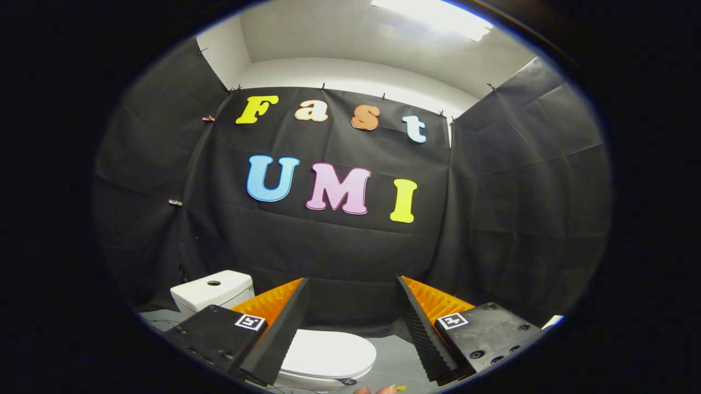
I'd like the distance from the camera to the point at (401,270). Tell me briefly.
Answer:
1031 millimeters, roughly.
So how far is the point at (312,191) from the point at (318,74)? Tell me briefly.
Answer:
About 1214 millimeters.
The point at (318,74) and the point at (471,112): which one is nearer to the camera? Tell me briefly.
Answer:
The point at (471,112), I think.
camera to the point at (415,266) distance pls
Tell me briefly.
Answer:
Depth: 1057 millimeters.
